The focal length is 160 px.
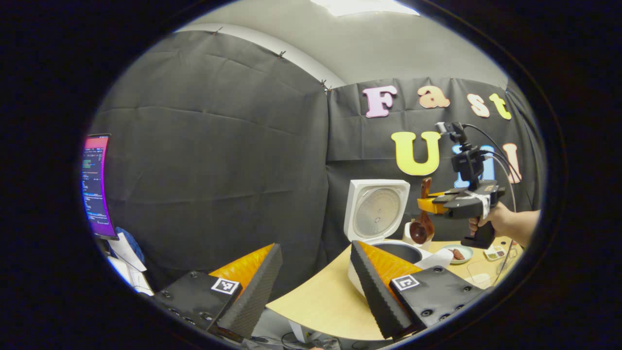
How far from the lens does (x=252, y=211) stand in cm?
72.1

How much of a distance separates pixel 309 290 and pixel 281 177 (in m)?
0.67

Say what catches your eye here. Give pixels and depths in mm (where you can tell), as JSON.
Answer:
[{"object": "wooden table", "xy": [316, 301]}, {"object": "lit monitor", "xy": [95, 184]}, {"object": "white rice cooker", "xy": [355, 279]}, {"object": "dark pot", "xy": [399, 251], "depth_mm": 472}, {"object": "wooden spoon", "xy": [421, 229]}]

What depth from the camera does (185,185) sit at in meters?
0.47

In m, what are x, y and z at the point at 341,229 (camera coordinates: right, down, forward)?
(0.229, 0.447, 1.099)

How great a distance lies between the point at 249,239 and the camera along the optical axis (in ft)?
2.25

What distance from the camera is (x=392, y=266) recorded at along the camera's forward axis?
0.285 ft

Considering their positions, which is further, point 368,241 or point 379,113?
point 379,113

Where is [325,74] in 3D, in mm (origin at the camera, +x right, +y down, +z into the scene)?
(276, -2200, 2304)

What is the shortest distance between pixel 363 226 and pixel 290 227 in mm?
532

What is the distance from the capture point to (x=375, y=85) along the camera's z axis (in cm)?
105.3

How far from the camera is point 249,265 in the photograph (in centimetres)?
9.8

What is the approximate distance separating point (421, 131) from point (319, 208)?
0.97 meters

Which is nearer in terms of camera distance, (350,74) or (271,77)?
(271,77)

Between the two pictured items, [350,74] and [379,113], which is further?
[350,74]

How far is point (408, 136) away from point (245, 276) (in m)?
1.12

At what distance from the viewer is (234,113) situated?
628mm

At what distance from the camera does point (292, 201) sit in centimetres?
93.4
